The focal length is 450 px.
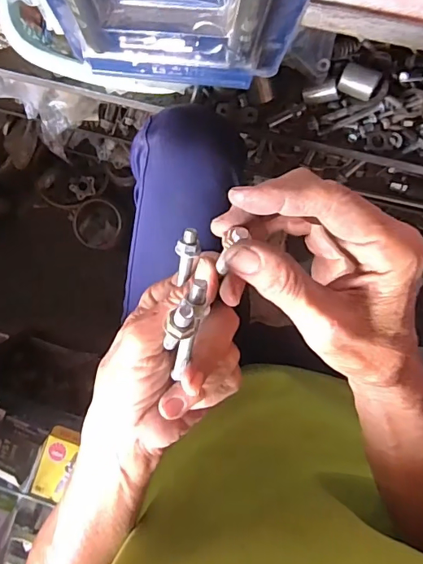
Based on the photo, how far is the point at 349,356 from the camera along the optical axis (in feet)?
0.749

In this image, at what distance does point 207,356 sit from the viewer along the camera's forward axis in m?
0.251

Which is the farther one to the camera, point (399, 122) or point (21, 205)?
point (21, 205)

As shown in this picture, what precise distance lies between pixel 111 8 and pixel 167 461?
0.340m

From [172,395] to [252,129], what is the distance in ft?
1.100

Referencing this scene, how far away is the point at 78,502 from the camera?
312 millimetres

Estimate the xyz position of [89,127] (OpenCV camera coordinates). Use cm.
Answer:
(-20.3, -25.9, 71.7)

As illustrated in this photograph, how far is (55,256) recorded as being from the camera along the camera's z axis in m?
1.201

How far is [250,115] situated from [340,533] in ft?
1.250

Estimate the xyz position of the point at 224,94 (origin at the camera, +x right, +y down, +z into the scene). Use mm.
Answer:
(13, -206, 485)

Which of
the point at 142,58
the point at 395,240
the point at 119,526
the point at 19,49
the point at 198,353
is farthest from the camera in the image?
the point at 19,49

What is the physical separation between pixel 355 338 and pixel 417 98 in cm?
38.6

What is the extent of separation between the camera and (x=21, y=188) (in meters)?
1.172

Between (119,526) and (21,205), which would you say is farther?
(21,205)

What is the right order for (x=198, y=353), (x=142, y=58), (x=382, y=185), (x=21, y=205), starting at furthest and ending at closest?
(x=21, y=205)
(x=382, y=185)
(x=142, y=58)
(x=198, y=353)

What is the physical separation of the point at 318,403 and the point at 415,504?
0.115m

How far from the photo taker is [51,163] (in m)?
1.124

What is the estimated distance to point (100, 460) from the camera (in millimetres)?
296

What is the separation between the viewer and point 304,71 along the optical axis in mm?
465

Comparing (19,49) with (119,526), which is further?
(19,49)

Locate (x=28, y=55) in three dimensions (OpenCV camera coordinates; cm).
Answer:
(-17.8, -22.2, 40.7)

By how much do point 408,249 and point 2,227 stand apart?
3.960 feet

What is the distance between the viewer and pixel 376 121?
501 mm
